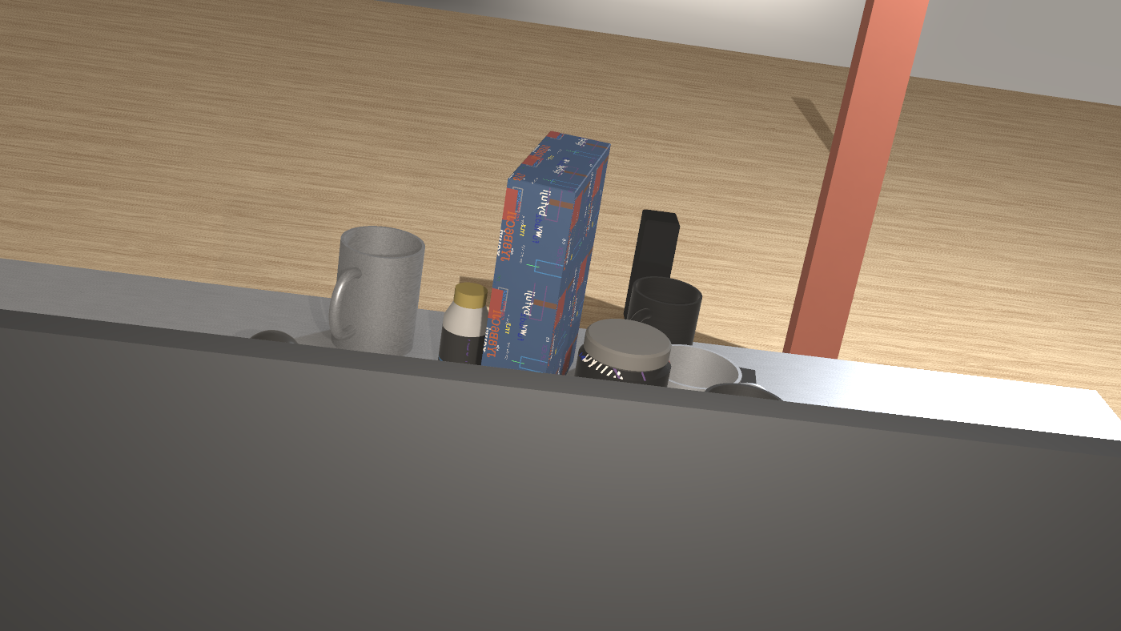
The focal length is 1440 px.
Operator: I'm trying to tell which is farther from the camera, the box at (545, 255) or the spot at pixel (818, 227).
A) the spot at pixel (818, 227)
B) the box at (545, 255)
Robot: A) the spot at pixel (818, 227)
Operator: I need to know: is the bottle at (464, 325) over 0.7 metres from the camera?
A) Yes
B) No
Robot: A) Yes
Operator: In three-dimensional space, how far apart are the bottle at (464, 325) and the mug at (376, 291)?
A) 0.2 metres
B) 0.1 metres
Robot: B) 0.1 metres
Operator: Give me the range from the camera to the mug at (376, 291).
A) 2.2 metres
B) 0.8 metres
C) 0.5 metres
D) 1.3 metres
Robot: D) 1.3 metres
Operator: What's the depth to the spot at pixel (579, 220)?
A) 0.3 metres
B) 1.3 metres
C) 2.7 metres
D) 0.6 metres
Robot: B) 1.3 metres
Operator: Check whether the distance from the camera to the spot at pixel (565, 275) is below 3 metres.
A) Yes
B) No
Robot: A) Yes
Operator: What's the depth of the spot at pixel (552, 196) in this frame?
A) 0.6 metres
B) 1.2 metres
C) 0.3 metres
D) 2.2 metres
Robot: B) 1.2 metres
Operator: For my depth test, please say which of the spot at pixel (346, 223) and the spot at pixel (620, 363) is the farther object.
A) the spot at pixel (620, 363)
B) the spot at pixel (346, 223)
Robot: B) the spot at pixel (346, 223)
